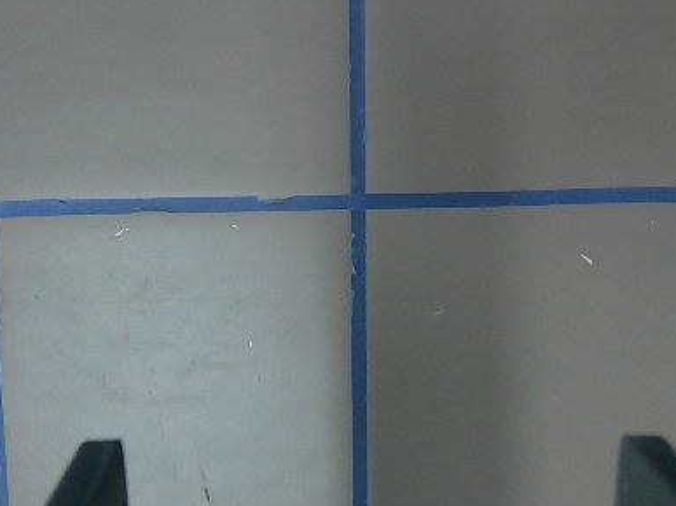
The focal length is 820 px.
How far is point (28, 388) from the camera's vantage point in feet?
1.740

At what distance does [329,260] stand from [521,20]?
0.634 feet

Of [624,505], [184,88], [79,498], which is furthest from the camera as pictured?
[184,88]

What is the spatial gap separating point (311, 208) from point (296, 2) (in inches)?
5.07

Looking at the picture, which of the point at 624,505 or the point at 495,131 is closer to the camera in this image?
the point at 624,505

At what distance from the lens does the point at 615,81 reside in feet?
1.709

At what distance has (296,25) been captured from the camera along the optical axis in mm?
510

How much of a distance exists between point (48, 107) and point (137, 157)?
0.210ft

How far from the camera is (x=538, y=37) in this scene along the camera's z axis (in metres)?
0.516

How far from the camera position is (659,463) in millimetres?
131

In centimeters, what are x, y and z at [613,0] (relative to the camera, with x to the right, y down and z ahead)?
(17.2, -15.7, 51.5)

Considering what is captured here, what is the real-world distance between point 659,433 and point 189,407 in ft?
1.024

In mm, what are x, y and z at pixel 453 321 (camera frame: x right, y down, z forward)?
(75, 45, 535)

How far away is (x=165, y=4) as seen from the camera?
506mm

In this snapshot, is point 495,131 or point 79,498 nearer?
point 79,498

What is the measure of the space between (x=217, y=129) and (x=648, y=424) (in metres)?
0.343

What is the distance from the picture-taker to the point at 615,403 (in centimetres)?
54.6

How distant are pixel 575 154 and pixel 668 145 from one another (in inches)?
2.33

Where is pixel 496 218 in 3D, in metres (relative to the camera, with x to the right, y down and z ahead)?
(0.102, -0.022, 0.529)

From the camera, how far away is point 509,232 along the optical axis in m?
0.530

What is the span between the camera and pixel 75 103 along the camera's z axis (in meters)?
0.511

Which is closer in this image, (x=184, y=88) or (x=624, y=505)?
(x=624, y=505)

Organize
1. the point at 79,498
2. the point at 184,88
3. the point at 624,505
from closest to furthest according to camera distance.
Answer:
the point at 79,498 → the point at 624,505 → the point at 184,88
